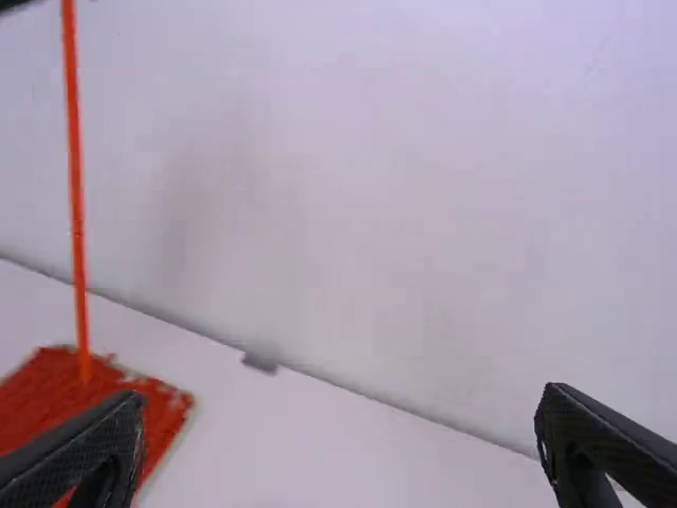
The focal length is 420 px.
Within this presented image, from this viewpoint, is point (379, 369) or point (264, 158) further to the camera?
point (379, 369)

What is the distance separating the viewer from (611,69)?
1.566 feet

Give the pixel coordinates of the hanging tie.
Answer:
(74, 191)

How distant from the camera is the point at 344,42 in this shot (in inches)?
20.69

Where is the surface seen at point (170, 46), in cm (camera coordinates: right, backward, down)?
(-23.4, -57.0, -29.5)

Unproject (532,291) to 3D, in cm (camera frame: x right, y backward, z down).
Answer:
(28.6, -61.4, 4.9)

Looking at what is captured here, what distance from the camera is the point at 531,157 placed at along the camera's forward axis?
21.10 inches

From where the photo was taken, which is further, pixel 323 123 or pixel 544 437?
pixel 323 123

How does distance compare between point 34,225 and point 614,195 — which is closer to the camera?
point 614,195

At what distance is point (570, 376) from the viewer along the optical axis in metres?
0.66

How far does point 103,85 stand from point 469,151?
0.54 m

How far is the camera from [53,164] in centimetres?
69.9

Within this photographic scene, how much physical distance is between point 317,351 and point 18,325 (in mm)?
497

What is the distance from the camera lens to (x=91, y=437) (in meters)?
0.08

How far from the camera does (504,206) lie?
570mm

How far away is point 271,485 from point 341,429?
0.15m

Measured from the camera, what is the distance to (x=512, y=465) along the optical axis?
70.6cm

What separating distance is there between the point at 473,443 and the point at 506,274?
1.049ft
